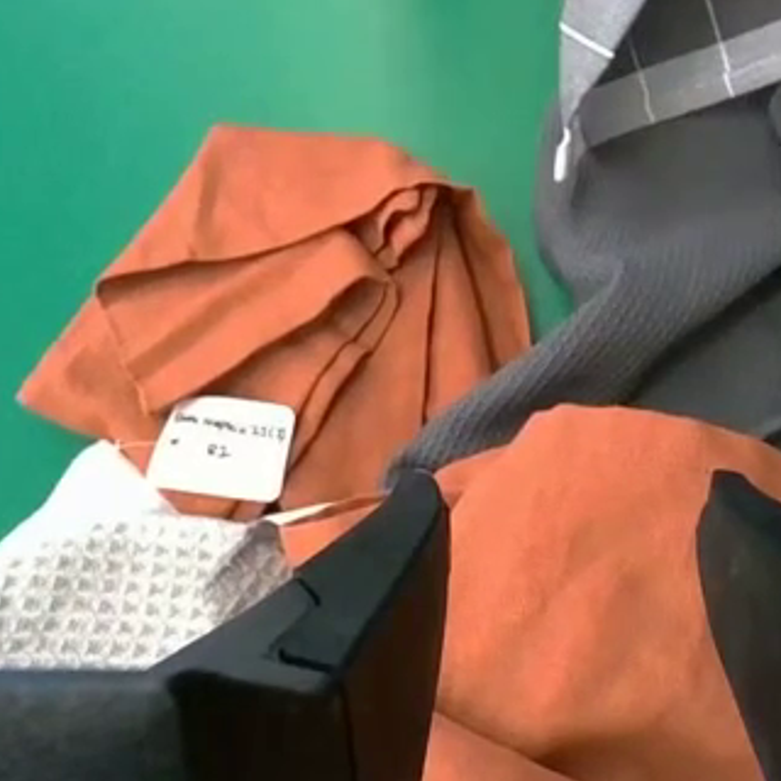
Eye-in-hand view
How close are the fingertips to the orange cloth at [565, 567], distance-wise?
84 mm.
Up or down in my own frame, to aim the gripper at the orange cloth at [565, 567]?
Down.
